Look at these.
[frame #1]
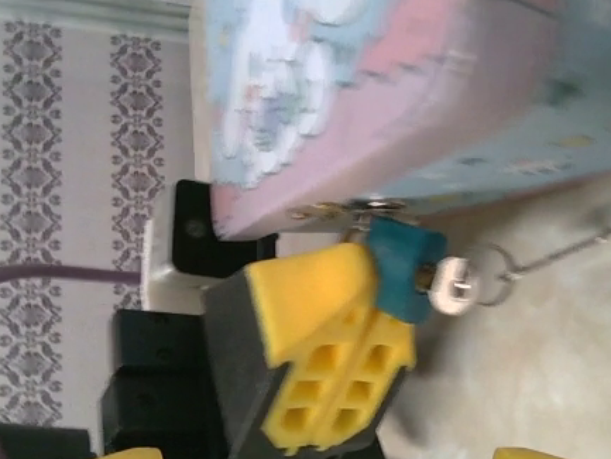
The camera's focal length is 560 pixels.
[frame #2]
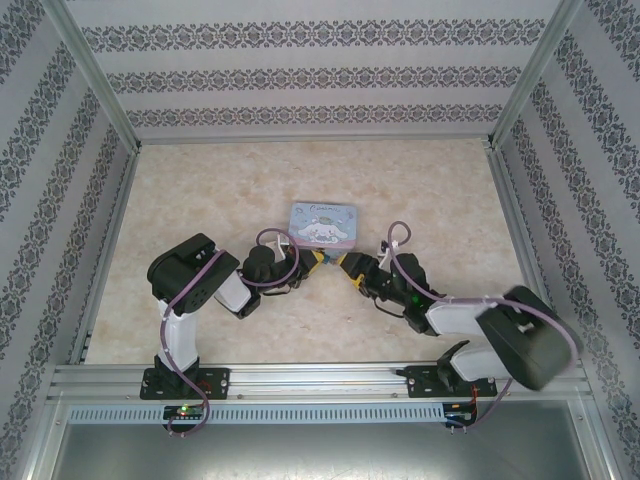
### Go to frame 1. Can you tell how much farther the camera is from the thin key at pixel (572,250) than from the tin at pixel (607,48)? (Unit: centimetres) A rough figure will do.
6 cm

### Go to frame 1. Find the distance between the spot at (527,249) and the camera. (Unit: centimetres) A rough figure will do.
16 cm

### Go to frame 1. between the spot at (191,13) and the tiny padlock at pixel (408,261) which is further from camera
the spot at (191,13)

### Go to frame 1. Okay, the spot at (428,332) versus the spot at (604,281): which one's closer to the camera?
the spot at (604,281)

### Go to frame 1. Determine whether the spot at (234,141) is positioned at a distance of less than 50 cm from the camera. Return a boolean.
true

